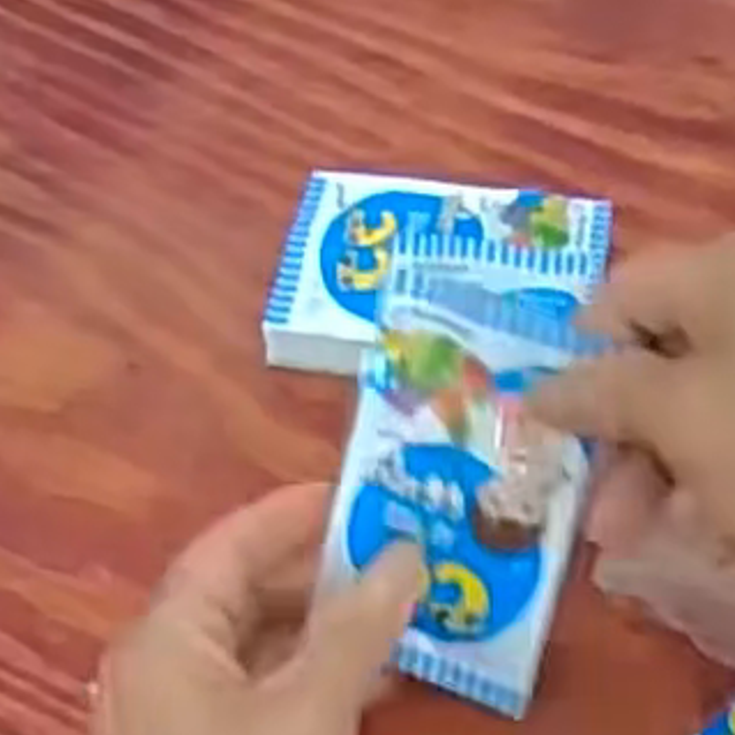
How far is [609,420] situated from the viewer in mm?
356

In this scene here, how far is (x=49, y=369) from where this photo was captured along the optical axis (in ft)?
1.67

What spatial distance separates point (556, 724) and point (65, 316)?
22.2 centimetres

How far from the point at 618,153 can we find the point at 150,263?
0.17 meters

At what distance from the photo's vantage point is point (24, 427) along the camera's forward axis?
19.57 inches

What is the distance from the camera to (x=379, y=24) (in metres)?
0.59

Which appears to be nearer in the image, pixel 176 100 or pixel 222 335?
pixel 222 335

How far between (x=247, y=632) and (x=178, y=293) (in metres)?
0.17

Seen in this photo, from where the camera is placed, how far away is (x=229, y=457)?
0.48m

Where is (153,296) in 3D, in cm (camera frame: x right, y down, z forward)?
(-7.4, -2.4, 52.2)

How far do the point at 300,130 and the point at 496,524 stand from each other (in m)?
0.23

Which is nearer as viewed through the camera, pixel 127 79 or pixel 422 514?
pixel 422 514

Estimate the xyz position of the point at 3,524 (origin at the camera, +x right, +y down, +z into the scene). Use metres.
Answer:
(-0.116, 0.050, 0.478)

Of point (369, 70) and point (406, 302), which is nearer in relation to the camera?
point (406, 302)

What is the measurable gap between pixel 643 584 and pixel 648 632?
27 millimetres

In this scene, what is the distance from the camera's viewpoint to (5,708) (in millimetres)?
439

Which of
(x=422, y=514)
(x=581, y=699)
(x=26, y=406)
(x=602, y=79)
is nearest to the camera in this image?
(x=422, y=514)

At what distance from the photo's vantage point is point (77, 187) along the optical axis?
555 mm

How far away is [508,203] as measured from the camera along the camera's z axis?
49.7cm

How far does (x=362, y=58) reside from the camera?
22.92 inches

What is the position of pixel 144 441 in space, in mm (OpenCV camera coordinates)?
(-73, 25, 491)

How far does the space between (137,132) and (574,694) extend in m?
0.27

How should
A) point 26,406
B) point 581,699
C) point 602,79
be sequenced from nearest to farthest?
point 581,699, point 26,406, point 602,79
